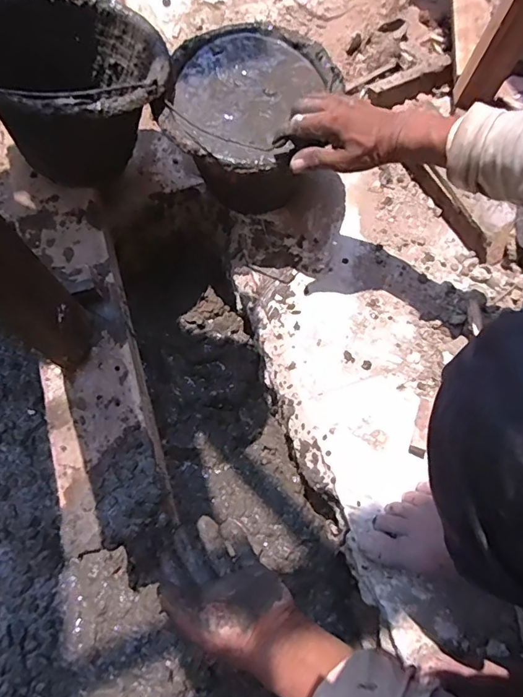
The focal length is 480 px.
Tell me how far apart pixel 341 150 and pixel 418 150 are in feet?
0.269

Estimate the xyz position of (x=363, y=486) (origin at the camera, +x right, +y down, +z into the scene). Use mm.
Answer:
(129, 175, 596)

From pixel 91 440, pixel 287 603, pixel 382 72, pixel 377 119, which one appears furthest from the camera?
pixel 382 72

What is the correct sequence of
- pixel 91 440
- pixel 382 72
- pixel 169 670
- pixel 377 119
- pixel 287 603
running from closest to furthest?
pixel 287 603, pixel 377 119, pixel 91 440, pixel 169 670, pixel 382 72

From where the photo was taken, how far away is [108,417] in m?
0.584

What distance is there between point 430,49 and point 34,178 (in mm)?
705

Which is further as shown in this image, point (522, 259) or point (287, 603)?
point (522, 259)

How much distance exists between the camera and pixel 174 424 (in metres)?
0.783

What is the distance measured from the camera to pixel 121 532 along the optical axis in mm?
526

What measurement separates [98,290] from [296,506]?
1.373 feet

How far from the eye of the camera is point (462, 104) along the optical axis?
74.7 cm

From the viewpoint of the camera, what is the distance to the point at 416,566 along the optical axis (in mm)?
539

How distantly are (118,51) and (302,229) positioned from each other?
366mm

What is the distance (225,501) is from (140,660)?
22.8cm

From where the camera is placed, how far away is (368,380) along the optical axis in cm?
64.6

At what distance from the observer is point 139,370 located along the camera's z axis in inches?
24.91

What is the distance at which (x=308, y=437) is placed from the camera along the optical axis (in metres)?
0.627

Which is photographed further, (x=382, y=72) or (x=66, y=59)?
(x=382, y=72)

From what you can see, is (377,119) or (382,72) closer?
(377,119)

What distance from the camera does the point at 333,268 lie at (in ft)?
2.344

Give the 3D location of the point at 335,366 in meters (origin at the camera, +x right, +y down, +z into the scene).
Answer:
(0.103, 0.026, 0.657)

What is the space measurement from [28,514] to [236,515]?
0.322 meters

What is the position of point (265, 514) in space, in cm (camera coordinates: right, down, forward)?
(0.6, 24.7, 70.6)
